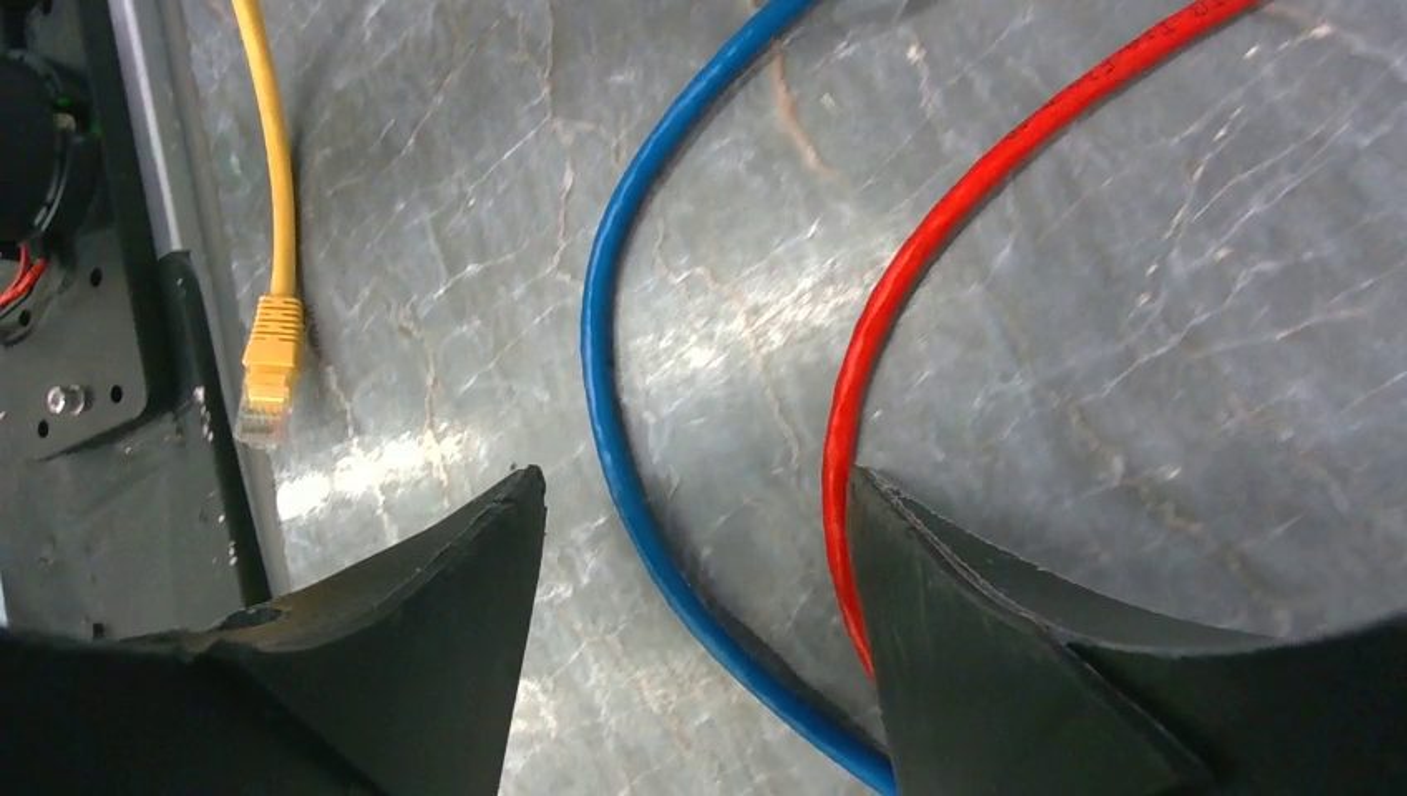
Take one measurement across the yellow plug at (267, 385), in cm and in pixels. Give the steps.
Real span ~ 4.4 cm
Edge pixels: (259, 447), (281, 296)
Span in pixels = sqrt((281 - 259)**2 + (447 - 296)**2) = 153 px
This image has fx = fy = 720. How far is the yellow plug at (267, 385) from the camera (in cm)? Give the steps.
Depth = focal length * real span / span in pixels = 720 * 4.4 / 153 = 20.7 cm
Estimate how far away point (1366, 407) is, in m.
0.122
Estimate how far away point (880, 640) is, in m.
0.121
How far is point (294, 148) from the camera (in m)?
0.216
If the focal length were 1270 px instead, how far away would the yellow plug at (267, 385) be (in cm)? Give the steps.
Depth = focal length * real span / span in pixels = 1270 * 4.4 / 153 = 36.5 cm
